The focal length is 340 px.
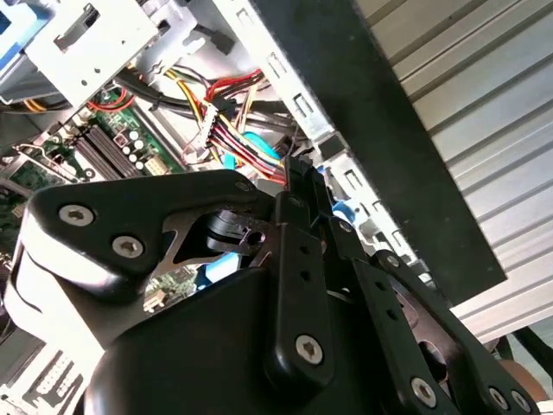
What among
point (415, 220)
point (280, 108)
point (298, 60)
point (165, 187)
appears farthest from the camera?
point (280, 108)

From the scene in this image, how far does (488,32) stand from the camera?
0.29 metres

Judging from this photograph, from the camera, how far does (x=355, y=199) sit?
192 mm

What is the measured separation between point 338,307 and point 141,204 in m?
0.06

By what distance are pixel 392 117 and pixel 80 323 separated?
14.7cm

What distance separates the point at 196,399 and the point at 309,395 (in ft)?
0.07

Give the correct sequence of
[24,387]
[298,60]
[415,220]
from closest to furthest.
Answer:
[298,60], [415,220], [24,387]

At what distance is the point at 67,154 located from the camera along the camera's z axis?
0.34m

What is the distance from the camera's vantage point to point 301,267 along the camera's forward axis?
86 mm

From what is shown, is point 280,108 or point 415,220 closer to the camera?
point 415,220

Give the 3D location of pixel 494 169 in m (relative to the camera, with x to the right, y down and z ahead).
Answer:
(0.225, -0.037, 0.347)

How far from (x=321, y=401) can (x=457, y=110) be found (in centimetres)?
33.4

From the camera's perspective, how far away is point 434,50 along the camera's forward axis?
0.30m

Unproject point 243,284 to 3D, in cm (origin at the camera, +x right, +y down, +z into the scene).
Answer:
(-0.8, 1.9, 8.1)

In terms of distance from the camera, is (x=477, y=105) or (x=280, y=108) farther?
(x=477, y=105)

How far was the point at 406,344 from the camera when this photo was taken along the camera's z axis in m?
0.08

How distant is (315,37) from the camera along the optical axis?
0.15 metres

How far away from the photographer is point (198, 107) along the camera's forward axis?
25.8cm

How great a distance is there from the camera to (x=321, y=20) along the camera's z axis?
0.14m

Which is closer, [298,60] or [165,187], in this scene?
[165,187]

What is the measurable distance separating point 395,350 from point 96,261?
0.213ft

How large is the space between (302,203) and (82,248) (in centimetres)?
7.6

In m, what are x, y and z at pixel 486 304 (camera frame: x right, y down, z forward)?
(0.261, 0.122, 0.419)
